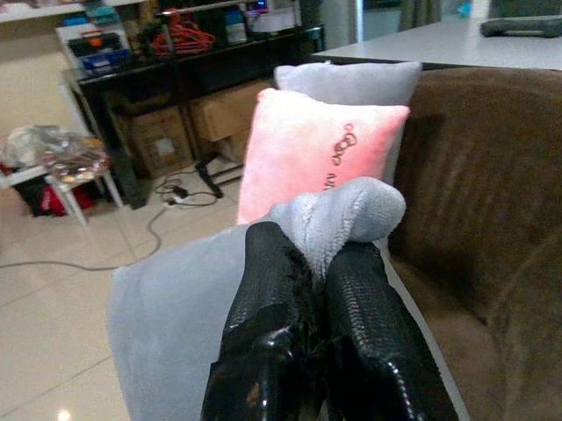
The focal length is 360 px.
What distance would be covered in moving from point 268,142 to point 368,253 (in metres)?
0.535

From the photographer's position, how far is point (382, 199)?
3.06 inches

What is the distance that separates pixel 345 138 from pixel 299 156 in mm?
79

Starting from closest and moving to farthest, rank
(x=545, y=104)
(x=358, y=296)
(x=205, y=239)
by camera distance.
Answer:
(x=358, y=296) → (x=205, y=239) → (x=545, y=104)

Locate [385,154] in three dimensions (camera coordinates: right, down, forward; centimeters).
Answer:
(14.5, -7.4, 49.9)

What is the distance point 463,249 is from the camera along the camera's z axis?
0.606m

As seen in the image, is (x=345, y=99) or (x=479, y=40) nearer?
(x=345, y=99)

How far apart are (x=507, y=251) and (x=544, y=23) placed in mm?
651

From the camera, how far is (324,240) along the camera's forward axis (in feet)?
0.254

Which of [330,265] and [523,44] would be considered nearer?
[330,265]

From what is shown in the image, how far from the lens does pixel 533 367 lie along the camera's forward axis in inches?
16.22

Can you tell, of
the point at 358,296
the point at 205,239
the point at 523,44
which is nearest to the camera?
the point at 358,296

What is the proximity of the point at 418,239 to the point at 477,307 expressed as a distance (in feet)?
0.507

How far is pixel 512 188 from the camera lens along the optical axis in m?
0.528

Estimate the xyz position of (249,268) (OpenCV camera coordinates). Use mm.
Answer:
(-7, 13, 73)

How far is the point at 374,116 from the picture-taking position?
1.633ft

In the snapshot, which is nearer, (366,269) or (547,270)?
(366,269)

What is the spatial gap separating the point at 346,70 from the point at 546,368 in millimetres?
522

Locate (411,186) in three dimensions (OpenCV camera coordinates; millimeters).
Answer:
(251, -41, 689)

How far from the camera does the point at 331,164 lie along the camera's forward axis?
51.6 cm

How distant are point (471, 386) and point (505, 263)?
18.6cm

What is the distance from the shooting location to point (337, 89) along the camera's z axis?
642mm

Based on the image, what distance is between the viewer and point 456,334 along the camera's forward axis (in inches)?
22.97
